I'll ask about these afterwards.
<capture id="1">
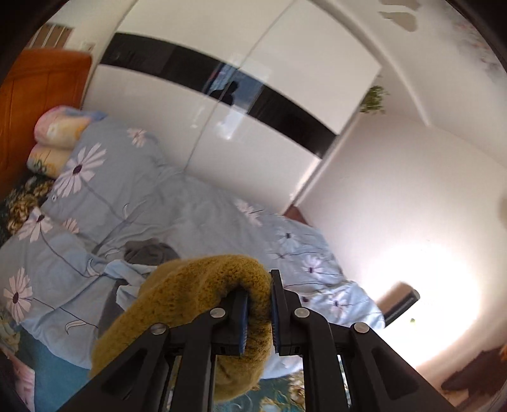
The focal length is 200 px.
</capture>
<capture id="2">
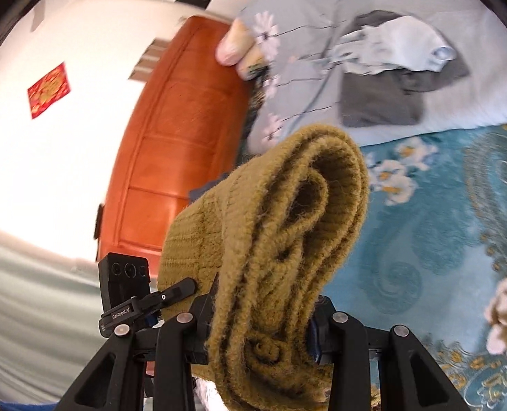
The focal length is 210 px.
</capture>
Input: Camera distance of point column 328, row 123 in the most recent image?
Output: 48.9 cm
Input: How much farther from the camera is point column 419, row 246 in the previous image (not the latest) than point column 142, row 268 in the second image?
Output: 86.2 cm
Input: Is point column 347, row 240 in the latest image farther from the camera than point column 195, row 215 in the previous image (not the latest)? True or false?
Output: False
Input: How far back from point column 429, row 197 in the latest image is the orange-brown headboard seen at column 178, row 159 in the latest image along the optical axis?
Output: 70.1 cm
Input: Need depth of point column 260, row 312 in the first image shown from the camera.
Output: 8.9 cm
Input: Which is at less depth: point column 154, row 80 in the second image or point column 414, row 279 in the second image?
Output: Point column 414, row 279 in the second image
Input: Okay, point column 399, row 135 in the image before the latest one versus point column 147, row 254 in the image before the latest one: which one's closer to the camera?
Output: Point column 147, row 254 in the image before the latest one
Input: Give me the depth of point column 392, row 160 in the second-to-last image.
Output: 146.0 cm
